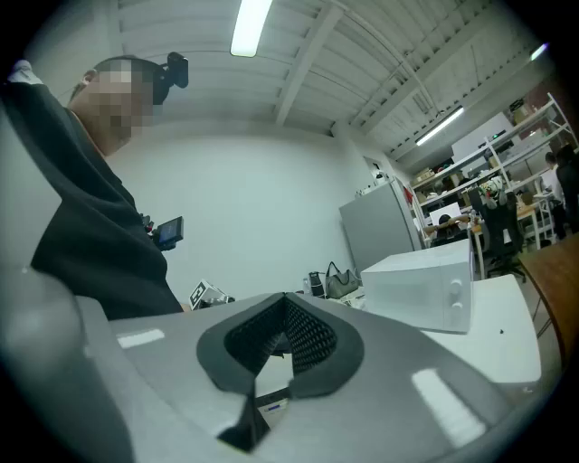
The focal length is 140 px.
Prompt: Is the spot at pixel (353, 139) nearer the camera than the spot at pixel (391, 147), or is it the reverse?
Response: The spot at pixel (353, 139).

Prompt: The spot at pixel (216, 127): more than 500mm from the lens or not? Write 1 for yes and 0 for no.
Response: 1

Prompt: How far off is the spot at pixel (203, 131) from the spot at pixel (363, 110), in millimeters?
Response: About 2078mm.

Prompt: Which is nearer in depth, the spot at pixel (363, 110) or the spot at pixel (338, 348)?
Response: The spot at pixel (338, 348).

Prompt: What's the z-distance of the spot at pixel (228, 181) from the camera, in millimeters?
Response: About 1017mm.

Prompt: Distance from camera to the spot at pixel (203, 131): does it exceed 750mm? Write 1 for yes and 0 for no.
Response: 1

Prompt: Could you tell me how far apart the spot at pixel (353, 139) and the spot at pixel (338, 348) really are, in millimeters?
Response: About 2097mm.

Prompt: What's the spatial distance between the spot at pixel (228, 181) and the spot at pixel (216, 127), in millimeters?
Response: About 729mm.

